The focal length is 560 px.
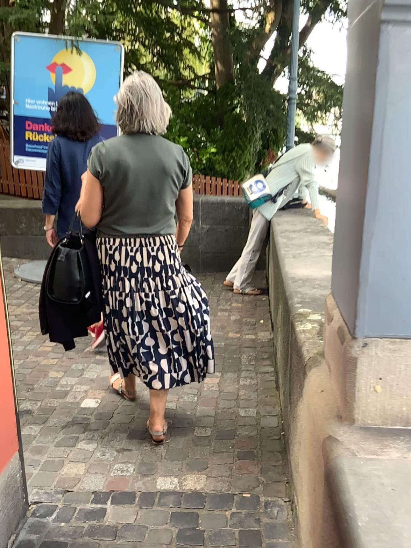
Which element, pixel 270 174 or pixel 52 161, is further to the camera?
pixel 270 174

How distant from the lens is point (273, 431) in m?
2.71

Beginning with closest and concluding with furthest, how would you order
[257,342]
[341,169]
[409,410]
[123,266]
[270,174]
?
1. [409,410]
2. [341,169]
3. [123,266]
4. [257,342]
5. [270,174]

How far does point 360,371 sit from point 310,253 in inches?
83.2

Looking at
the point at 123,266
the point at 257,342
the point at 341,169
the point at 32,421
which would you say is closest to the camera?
the point at 341,169

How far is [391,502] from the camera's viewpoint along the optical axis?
3.59 feet

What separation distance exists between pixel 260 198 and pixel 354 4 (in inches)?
136

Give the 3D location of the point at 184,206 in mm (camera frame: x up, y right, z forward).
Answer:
(323, -101, 2667)

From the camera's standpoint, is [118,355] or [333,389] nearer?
[333,389]

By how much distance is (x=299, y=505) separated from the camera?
169 cm

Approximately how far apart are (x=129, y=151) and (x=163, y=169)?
0.57ft

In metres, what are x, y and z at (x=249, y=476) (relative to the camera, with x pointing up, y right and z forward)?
(-0.85, 0.19, 2.35)

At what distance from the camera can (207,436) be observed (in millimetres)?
2681

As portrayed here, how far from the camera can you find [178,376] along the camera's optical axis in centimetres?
260

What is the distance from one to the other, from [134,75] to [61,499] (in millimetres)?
1774

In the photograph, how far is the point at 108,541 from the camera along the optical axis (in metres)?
1.96

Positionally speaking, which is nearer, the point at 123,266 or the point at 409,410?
the point at 409,410

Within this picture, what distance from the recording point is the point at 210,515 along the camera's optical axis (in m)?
2.10

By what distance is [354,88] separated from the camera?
1.49 meters

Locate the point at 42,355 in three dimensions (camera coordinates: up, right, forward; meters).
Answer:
(-0.53, -1.06, 3.65)

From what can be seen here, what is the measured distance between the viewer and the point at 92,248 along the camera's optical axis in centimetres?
248

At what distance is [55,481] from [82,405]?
0.70 m

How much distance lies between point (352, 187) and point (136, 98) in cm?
120
